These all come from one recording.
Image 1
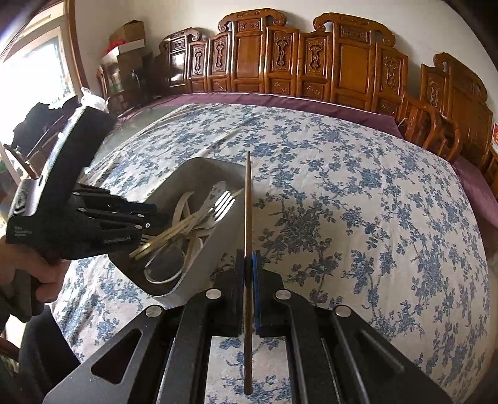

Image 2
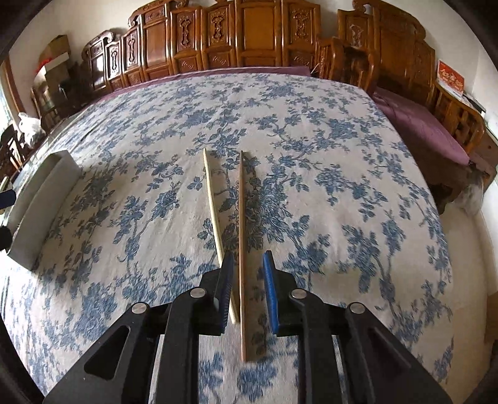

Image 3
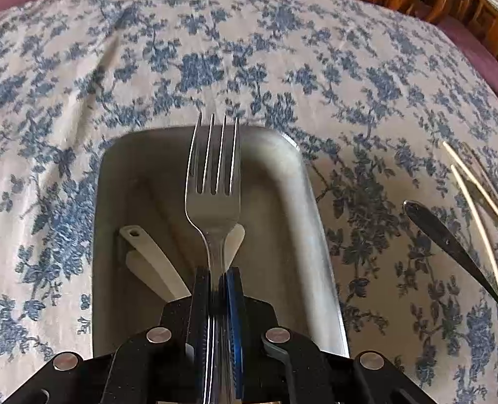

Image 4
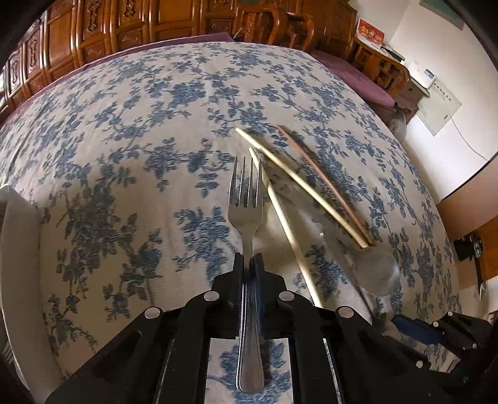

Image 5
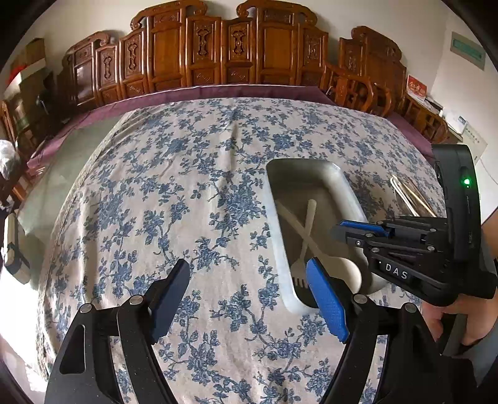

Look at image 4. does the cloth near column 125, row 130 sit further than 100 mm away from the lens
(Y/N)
Y

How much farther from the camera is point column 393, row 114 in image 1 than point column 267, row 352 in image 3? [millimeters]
715

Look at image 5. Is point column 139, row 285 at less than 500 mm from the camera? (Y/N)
Y

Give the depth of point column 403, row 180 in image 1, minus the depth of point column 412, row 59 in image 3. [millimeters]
-95

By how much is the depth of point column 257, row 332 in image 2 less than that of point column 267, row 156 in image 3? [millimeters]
92

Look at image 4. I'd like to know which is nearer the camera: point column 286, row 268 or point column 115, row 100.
point column 286, row 268

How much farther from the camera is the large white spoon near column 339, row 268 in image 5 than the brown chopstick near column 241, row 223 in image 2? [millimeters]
51

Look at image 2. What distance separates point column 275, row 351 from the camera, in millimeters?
103

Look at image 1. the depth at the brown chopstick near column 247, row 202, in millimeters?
156

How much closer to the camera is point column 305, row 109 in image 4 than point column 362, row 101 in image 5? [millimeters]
480

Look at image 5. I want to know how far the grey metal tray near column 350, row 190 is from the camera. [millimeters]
245

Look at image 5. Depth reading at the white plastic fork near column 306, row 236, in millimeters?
251

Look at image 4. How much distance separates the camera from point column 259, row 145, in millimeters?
177

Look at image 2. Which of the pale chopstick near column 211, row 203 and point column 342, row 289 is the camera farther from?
pale chopstick near column 211, row 203

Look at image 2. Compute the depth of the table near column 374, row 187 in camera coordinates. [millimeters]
180

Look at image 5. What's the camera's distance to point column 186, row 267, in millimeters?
111

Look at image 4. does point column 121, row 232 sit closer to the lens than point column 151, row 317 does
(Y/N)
N

